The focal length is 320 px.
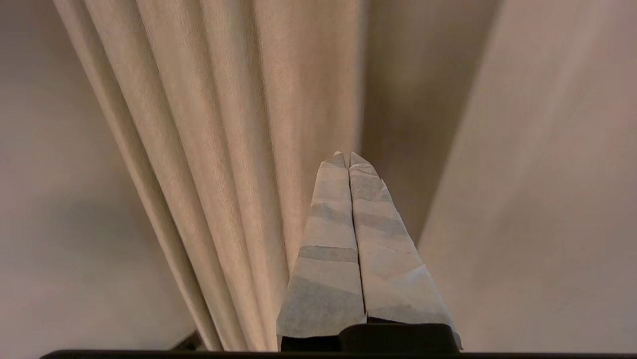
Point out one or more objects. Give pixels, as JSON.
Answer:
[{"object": "thick beige drape", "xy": [224, 125]}]

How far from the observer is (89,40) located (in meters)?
0.351

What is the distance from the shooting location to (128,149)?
45.8cm
